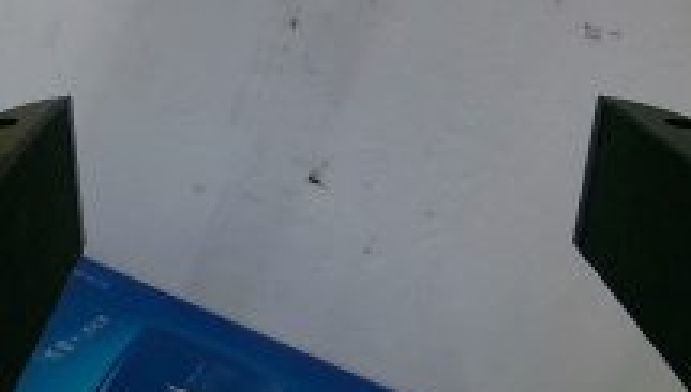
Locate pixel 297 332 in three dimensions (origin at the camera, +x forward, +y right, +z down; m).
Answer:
(0.349, -0.025, 0.066)

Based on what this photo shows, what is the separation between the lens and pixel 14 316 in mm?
83

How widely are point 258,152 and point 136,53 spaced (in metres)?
0.08

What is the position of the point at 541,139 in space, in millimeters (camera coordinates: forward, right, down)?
(332, 89, -27)

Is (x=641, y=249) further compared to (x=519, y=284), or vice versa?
(x=519, y=284)

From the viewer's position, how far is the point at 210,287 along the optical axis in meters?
0.35

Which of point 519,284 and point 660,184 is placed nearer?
point 660,184

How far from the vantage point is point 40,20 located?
337 mm

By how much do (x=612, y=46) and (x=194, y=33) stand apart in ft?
0.64

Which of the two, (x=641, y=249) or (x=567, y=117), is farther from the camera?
(x=567, y=117)

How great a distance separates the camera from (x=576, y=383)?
1.134 feet

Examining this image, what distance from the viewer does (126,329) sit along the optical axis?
29.6cm

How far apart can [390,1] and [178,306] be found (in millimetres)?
179

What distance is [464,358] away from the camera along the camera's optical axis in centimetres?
34.7

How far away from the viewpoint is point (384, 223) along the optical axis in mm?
340

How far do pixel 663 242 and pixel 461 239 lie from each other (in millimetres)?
244

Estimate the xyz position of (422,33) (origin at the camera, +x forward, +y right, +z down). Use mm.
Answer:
(328, 36, -77)

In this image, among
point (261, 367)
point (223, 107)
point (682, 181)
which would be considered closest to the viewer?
point (682, 181)

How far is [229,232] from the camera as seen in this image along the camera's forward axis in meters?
0.34

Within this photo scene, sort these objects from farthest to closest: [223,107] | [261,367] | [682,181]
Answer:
[223,107] > [261,367] > [682,181]

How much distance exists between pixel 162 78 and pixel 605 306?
0.24 metres

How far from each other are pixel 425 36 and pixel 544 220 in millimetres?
101

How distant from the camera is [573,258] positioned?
0.34 meters
